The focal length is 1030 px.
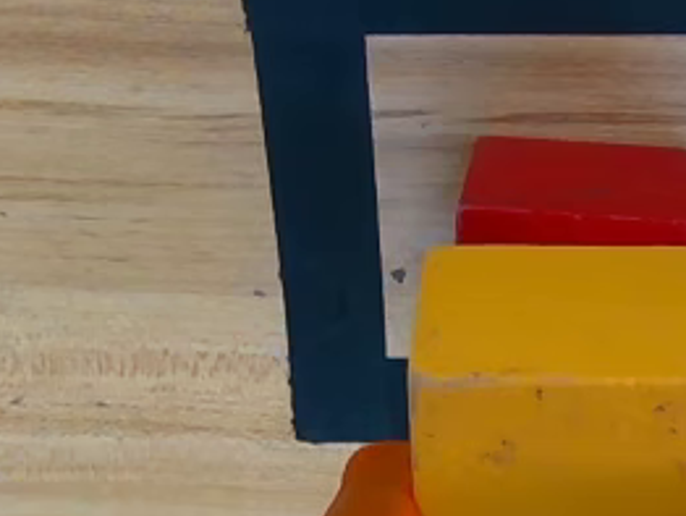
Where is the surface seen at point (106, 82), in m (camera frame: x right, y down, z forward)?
(-0.041, -0.030, 0.200)

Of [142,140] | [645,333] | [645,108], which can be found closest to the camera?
[645,333]

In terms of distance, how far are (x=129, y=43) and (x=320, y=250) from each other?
49 millimetres

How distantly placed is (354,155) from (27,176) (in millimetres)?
63

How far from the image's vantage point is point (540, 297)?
0.438 feet

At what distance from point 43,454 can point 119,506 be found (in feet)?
0.06

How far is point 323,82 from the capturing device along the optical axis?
0.19 metres

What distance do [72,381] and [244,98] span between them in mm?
73

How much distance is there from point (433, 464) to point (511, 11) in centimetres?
9.0

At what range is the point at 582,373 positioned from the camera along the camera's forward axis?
0.12 m

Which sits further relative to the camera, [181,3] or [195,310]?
[195,310]

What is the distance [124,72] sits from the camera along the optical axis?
199 mm

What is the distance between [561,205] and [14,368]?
0.13 meters

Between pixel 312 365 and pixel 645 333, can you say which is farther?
pixel 312 365

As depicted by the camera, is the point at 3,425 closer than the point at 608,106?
No

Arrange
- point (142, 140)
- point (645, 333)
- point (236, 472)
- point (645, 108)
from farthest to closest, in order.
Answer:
point (236, 472), point (142, 140), point (645, 108), point (645, 333)

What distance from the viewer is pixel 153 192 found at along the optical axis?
0.21m

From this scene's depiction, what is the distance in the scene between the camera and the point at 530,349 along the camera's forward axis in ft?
0.40

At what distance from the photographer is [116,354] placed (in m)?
0.22

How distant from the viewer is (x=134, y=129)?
20.3cm

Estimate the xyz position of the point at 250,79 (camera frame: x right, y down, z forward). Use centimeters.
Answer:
(-1.6, -3.1, 19.5)

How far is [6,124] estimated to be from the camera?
20.7cm

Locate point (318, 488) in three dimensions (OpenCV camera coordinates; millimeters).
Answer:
(-6, 50, 225)
